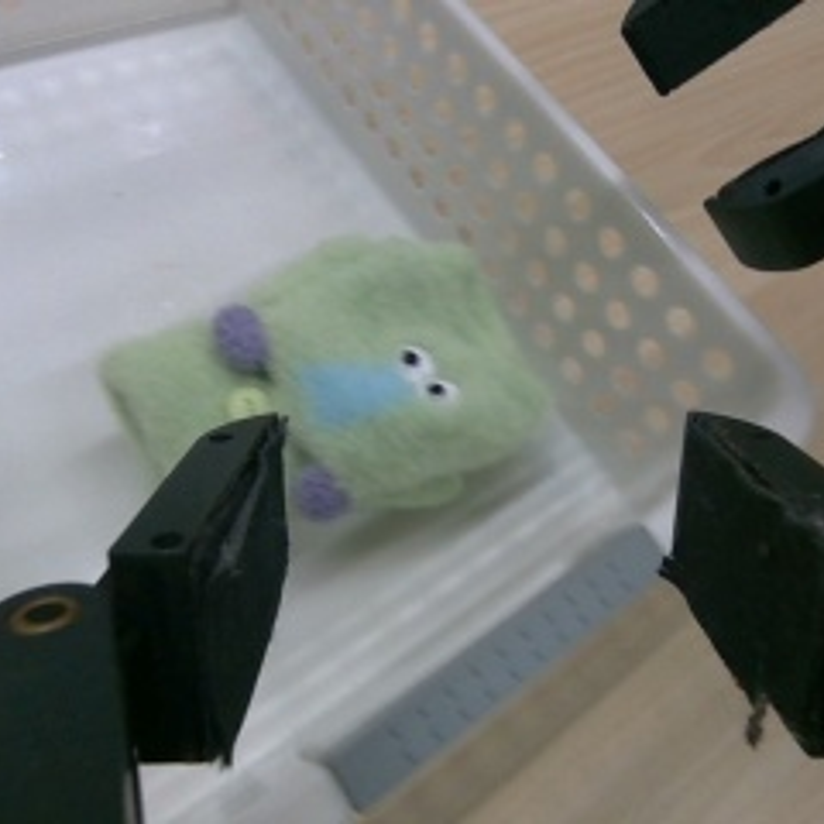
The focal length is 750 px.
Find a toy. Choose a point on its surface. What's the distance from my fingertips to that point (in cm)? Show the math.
Where the fingertips would meet: pixel (489, 461), depth ≈ 11.4 cm
Toy: pixel (362, 348), depth ≈ 20.4 cm
Forward = object depth - fingertip depth = 20.4 - 11.4 = 9.0 cm
Right of the fingertips ≈ -2.7 cm
Down from the fingertips ≈ -2.5 cm
Straight-line distance = sqrt(forward^2 + right^2 + down^2) = sqrt(9.0^2 + (-2.7)^2 + (-2.5)^2) = 9.7 cm
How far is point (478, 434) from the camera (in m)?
0.207
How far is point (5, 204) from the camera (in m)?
0.253
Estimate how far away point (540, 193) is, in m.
0.231
